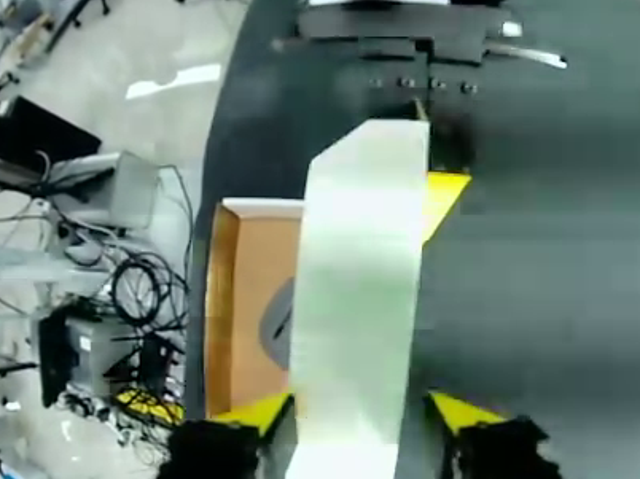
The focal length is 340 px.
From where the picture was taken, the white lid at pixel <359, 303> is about 10.7 cm away.
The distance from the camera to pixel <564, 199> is 25.4 cm.
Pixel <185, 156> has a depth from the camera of 117.6 cm.
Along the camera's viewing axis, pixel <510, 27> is 11.7 cm out.
